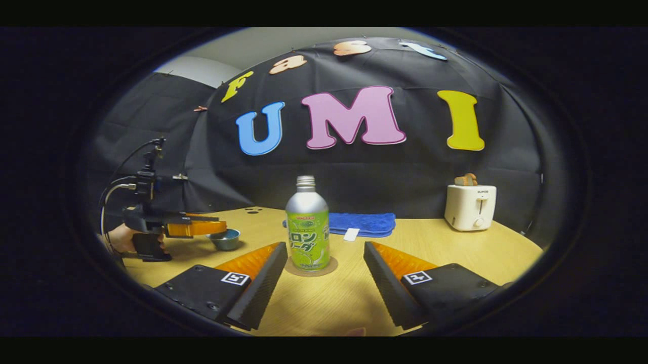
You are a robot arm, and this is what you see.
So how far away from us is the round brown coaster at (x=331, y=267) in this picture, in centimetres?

26.6 cm

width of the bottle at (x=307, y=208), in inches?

2.5 in

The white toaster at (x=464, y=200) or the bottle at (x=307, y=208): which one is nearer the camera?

The bottle

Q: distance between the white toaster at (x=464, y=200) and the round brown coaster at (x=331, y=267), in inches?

14.9 in

